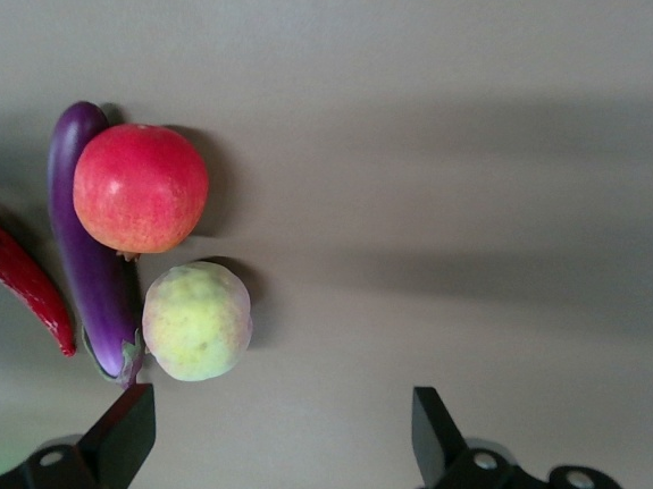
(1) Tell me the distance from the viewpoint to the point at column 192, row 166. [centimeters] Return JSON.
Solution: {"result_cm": 25.2}
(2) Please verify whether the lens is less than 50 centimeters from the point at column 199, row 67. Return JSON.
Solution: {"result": true}
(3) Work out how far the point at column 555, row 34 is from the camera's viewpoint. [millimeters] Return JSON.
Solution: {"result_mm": 225}
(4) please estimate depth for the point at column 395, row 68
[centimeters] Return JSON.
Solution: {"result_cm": 24.6}
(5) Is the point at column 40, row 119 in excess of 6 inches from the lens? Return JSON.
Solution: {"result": true}
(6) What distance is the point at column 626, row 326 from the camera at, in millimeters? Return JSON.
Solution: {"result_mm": 286}
